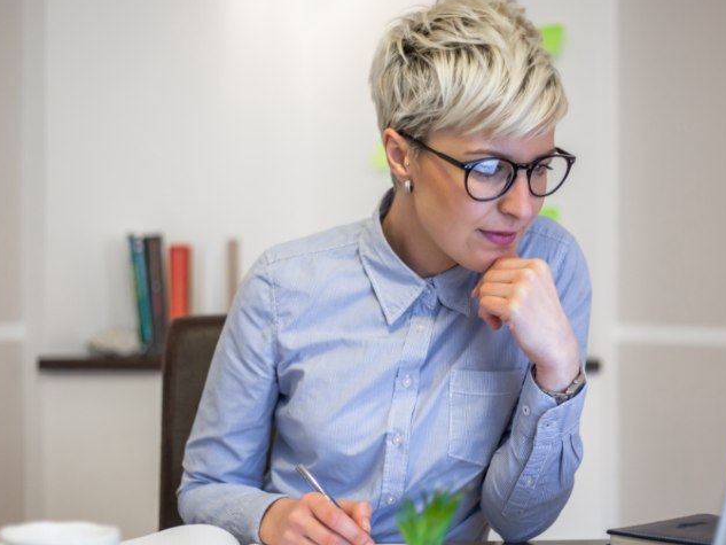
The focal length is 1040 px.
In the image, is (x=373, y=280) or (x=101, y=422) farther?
(x=101, y=422)

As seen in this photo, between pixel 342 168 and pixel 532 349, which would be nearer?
pixel 532 349

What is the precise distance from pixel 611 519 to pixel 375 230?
1.91 metres

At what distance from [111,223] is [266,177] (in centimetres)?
50

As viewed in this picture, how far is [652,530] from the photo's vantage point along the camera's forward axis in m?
1.24

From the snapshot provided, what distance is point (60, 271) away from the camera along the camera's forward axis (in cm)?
320

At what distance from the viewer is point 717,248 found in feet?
9.17

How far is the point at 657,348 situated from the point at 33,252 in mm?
1899

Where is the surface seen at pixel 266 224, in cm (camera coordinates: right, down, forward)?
(-30, -15, 324)

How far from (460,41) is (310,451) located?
62 centimetres

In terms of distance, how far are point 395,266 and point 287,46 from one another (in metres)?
1.89

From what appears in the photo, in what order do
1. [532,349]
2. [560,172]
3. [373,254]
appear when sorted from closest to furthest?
1. [532,349]
2. [373,254]
3. [560,172]

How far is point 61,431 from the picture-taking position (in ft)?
10.3

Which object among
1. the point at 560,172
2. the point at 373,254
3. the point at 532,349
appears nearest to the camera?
the point at 532,349

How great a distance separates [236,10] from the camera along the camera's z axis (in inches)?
128

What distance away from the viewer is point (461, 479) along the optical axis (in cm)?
147

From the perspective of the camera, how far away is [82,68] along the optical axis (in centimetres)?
321

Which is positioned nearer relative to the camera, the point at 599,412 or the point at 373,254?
the point at 373,254

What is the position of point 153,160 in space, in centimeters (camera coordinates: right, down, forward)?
(-66, -35, 324)

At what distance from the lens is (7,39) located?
314cm

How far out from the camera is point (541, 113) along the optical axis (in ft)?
4.45

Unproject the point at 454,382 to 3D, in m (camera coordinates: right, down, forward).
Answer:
(0.13, 0.16, 1.47)

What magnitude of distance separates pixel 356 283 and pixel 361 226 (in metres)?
0.12
